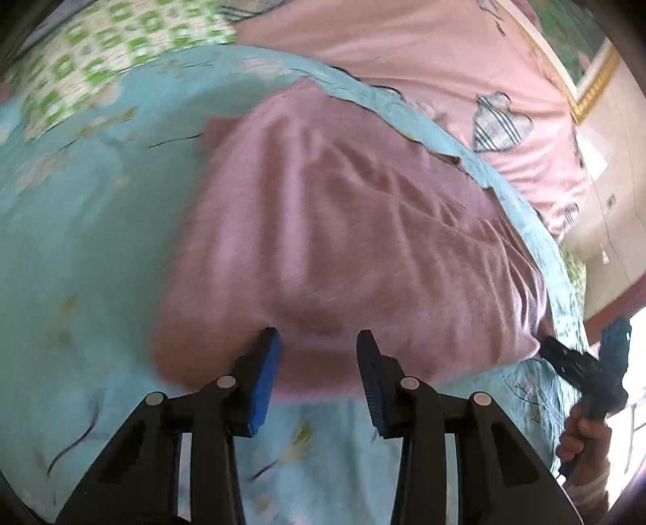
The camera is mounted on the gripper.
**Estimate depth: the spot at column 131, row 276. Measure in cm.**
I'd estimate 10.9 centimeters.

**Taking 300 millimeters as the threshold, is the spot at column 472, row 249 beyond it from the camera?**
no

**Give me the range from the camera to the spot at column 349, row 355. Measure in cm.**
12.2 centimeters from the camera.

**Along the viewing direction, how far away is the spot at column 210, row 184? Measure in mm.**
Close to 130 millimeters.

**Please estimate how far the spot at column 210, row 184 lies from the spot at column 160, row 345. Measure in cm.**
9.2 centimeters or so.

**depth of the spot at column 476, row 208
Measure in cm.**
About 30.0 centimeters from the camera.

